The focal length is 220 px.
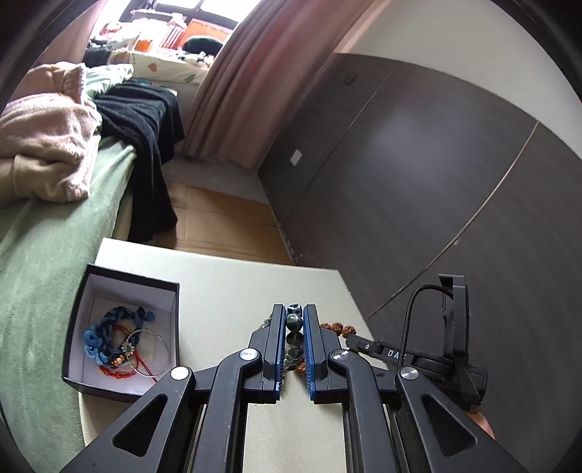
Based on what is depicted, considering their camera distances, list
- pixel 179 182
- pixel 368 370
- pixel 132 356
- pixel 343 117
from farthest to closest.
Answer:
pixel 179 182 → pixel 343 117 → pixel 132 356 → pixel 368 370

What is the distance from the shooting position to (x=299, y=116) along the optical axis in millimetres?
1318

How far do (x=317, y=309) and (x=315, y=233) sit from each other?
727 mm

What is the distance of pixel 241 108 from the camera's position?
1.202 metres

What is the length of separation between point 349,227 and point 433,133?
1.679 feet

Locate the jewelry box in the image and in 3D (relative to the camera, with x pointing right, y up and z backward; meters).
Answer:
(120, 328), at (-0.172, -0.075, -0.165)

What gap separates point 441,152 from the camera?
22.77 inches

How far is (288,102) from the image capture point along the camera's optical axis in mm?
1250

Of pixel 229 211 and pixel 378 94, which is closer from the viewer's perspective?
pixel 378 94

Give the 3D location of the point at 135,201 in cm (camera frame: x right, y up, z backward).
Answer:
(-48.5, 15.7, -55.2)

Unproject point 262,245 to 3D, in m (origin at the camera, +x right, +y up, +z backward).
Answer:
(-0.153, 0.036, -1.126)

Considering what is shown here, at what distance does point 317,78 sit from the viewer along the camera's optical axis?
3.816 feet

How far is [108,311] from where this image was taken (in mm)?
156

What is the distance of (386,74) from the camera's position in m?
0.758

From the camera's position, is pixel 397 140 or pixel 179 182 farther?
pixel 179 182

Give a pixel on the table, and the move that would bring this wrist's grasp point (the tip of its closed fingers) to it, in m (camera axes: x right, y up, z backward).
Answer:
[226,291], offset (-0.090, -0.018, -0.159)

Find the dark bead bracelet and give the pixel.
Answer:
[294, 322]

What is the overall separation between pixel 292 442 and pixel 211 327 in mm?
166

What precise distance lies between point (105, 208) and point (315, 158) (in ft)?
3.456

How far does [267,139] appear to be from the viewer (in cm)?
143.4
